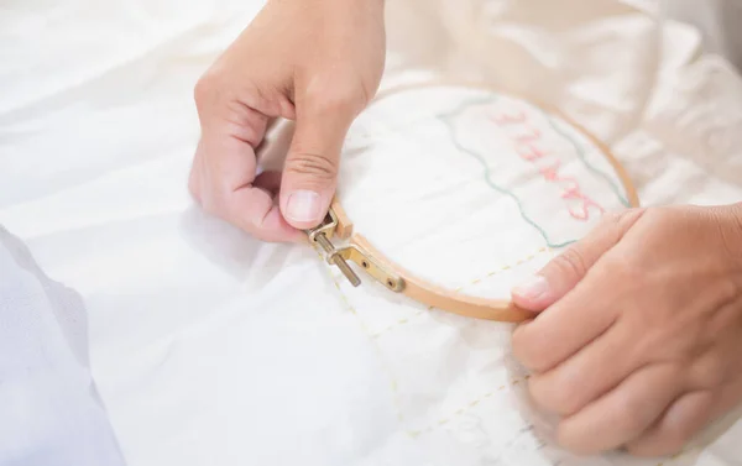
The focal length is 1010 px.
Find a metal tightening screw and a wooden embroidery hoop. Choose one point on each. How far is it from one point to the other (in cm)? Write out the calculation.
Metal tightening screw: pixel (338, 260), depth ≈ 39.2 cm
Wooden embroidery hoop: pixel (406, 277), depth ≈ 38.8 cm
Offset across the image ≈ 2.7 cm
Depth offset = 39.2 - 38.8 = 0.4 cm
Straight-line distance = √(offset across the image² + depth offset²) = √(2.7² + 0.4²) = 2.7 cm
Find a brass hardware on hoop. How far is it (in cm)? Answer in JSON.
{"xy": [351, 256], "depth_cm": 39.8}
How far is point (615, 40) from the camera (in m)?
0.501
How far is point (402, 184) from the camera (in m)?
0.427
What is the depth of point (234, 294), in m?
0.404
